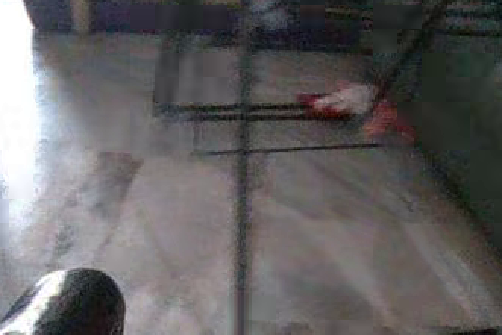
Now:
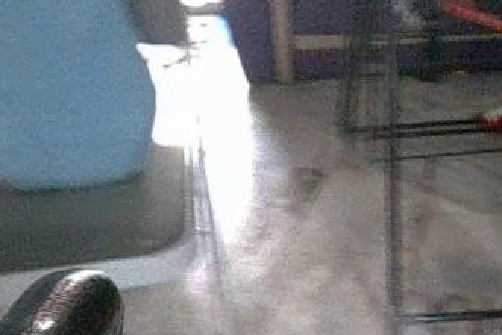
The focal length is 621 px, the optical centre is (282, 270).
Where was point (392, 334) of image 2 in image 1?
out of view
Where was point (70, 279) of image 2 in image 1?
on the gripper
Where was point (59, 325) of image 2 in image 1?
on the gripper
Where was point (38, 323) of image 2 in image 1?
on the gripper
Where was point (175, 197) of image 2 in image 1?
out of view
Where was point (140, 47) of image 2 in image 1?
out of view
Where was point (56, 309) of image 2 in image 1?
on the gripper
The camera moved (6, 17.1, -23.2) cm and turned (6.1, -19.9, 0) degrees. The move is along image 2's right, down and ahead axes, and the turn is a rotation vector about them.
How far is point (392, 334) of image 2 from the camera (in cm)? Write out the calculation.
Match in image 1: out of view, so can't triangulate
Depth ≈ 122.0 cm
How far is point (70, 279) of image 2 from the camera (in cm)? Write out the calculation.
Match in image 1: it moves with the camera, so can't triangulate
Depth ≈ 9.1 cm
